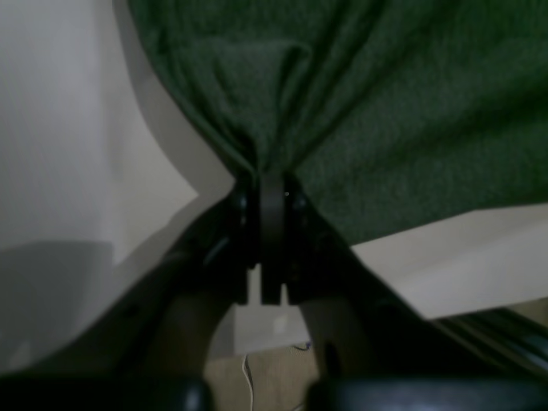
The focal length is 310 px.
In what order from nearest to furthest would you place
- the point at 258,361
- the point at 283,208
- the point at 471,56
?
the point at 283,208 → the point at 471,56 → the point at 258,361

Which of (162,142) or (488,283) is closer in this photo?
(162,142)

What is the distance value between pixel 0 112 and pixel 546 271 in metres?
0.293

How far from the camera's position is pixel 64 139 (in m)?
0.123

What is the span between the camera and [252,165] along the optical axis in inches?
4.98

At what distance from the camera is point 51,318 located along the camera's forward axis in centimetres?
13.1

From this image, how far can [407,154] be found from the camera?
5.80 inches

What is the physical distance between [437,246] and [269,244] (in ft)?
0.384

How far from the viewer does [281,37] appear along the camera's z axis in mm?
127

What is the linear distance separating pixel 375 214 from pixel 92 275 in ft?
0.430

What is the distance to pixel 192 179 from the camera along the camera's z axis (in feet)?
0.449

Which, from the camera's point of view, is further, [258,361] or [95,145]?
[258,361]

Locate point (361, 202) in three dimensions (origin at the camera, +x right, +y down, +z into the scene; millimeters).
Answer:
(40, -1, 145)

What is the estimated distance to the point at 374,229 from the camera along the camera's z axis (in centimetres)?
14.9

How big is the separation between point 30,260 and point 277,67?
0.130 meters

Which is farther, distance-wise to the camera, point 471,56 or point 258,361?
point 258,361

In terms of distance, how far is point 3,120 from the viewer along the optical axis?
0.117m

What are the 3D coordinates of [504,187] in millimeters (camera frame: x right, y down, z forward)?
(117, -9, 162)

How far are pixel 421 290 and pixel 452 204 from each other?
0.170 feet

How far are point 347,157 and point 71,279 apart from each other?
132mm

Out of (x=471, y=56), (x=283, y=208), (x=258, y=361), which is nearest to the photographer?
(x=283, y=208)

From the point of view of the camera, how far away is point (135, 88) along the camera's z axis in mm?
126

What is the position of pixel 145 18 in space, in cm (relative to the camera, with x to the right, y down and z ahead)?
(-5.0, -7.3, 11.9)
